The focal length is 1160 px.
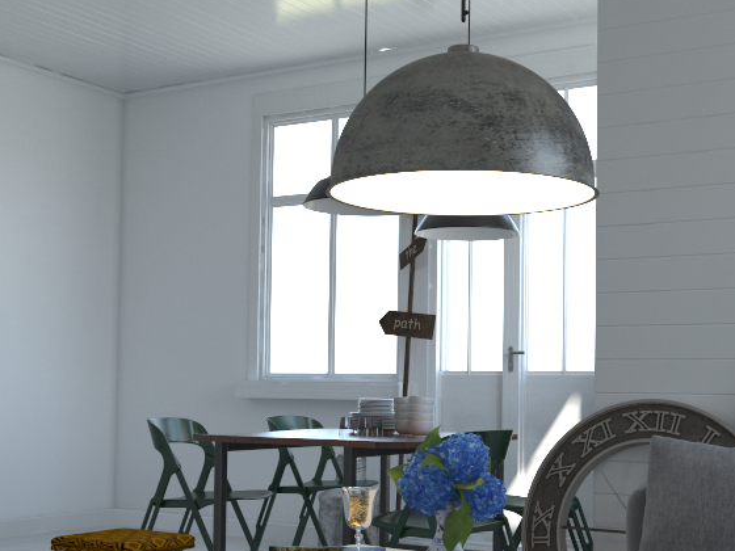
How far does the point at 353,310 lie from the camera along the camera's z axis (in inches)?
345

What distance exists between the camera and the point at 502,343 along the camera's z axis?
318 inches

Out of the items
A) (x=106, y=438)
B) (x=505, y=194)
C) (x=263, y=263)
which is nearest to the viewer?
(x=505, y=194)

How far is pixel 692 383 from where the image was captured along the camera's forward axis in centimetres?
489

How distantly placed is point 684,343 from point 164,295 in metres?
5.67

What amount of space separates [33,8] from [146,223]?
239 cm

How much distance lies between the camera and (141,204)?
9.94 meters

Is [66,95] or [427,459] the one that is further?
[66,95]

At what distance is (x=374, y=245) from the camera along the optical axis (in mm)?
8708

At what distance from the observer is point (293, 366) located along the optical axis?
901 centimetres

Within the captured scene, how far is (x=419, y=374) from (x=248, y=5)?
2.78 meters

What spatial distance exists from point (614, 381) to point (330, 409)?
3.92 metres

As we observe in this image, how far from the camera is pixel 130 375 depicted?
32.3ft

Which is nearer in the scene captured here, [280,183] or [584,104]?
[584,104]

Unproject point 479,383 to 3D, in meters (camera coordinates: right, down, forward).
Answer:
(0.79, 0.76, 8.11)

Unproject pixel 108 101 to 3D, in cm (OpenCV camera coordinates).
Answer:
(-219, -146, 1001)

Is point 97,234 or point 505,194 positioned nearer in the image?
point 505,194

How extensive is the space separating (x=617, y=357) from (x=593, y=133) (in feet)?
10.1

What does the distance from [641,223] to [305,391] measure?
160 inches

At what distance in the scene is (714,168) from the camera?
4.94 metres

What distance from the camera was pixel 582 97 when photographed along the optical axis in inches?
312

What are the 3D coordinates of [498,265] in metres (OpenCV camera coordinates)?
(0.91, -0.07, 8.14)

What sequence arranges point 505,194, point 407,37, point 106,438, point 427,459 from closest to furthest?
point 427,459 → point 505,194 → point 407,37 → point 106,438
